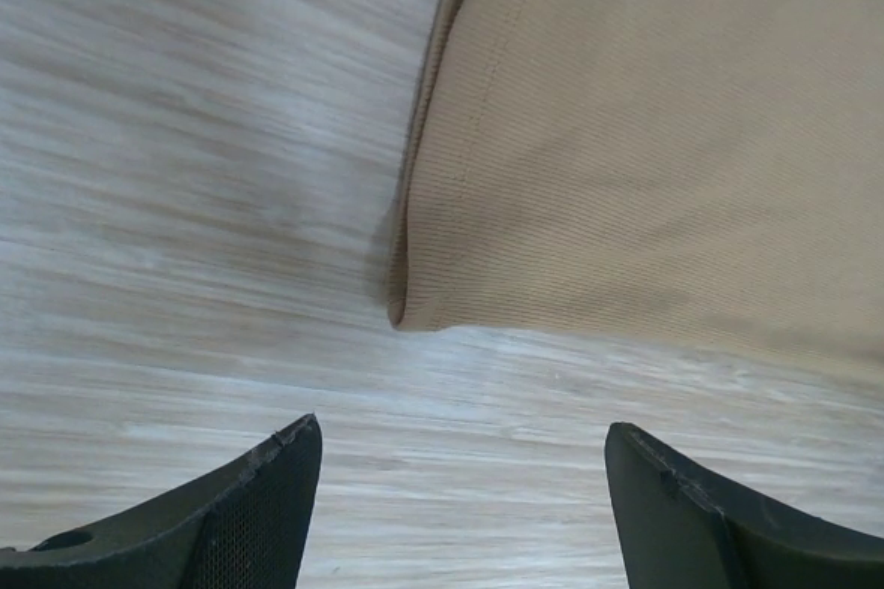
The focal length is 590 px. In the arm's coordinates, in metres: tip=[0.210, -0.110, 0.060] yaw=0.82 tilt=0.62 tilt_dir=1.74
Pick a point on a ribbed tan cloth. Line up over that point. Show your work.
Ribbed tan cloth: pixel (721, 173)
Spot straight below the gripper: (407, 357)
Offset right in the image ≈ 0.119 m
Offset up in the image ≈ 0.054 m
Image right, in the arm's axes = (cos(yaw), sin(yaw)) = (cos(0.82), sin(0.82)) = (0.682, 0.731)
Image up, in the arm's axes = (-sin(yaw), cos(yaw)) = (-0.731, 0.682)
Move = offset right × image right + offset up × image up = 0.119 × (0.682, 0.731) + 0.054 × (-0.731, 0.682) = (0.042, 0.124) m
Goal = tip + move = (0.210, -0.110) + (0.042, 0.124) = (0.252, 0.014) m
Length of the move = √(0.042² + 0.124²) = 0.131 m
Lined up before moving (within 0.02 m)? 0.131 ≥ 0.02, so no
